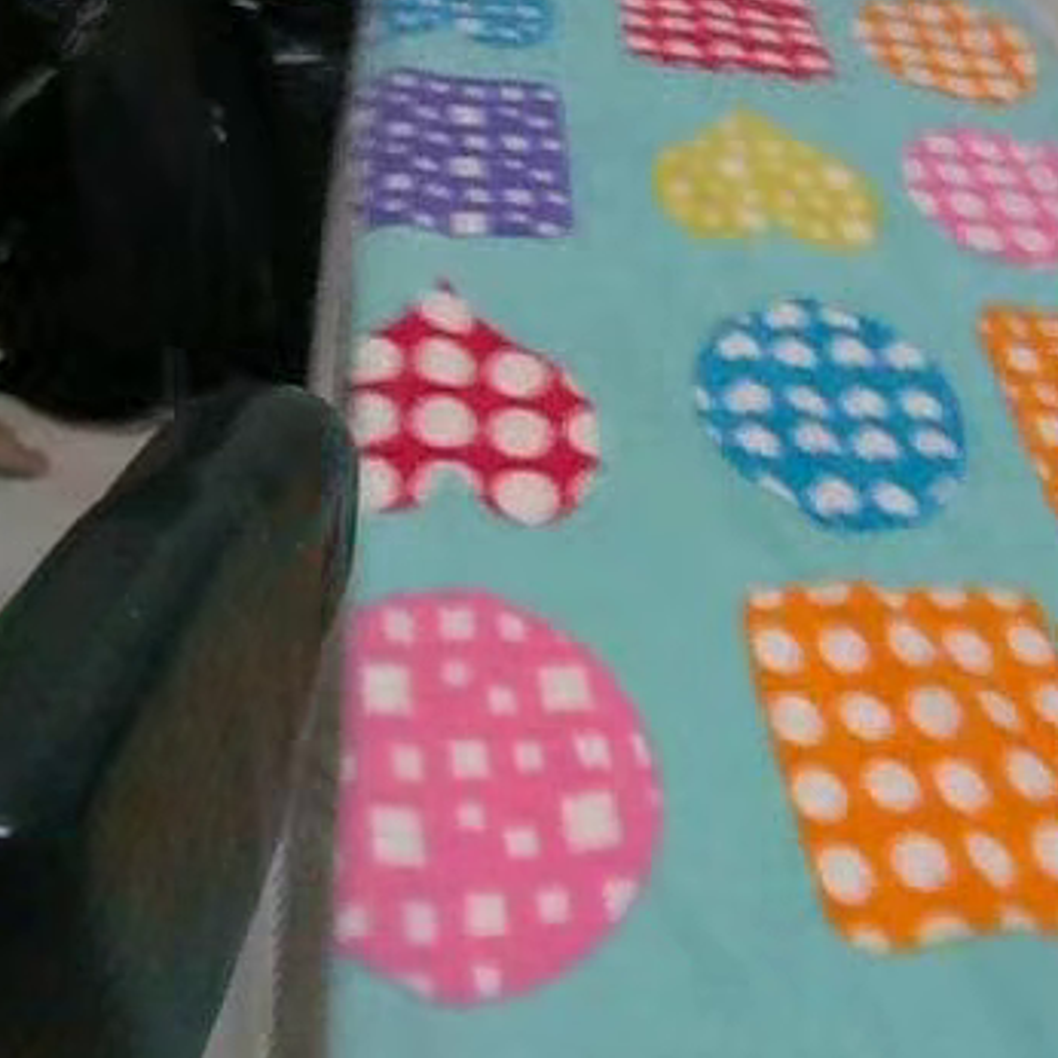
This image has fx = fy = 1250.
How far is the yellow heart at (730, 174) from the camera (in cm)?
72.0
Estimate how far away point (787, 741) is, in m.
0.45
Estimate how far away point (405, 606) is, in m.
0.45
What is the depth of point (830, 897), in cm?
41.1
